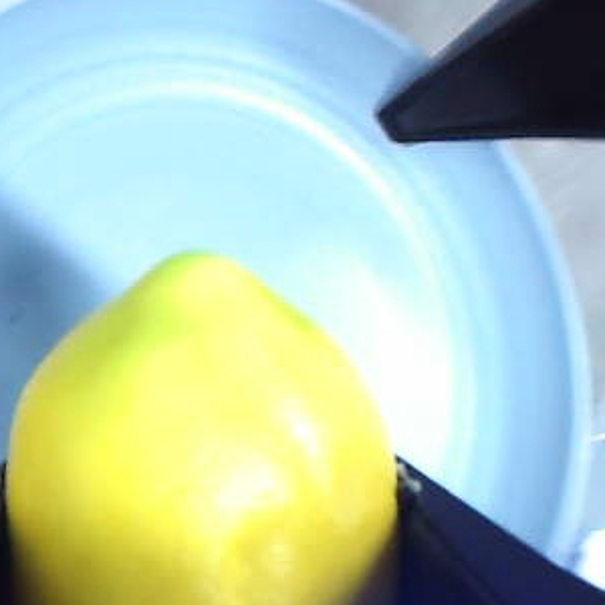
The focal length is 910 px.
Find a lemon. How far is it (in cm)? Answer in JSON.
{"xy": [198, 593], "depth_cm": 10.2}
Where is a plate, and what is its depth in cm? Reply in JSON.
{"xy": [150, 162], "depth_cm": 25.4}
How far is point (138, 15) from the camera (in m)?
0.235
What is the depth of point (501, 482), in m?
0.268
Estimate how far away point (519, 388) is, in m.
0.270
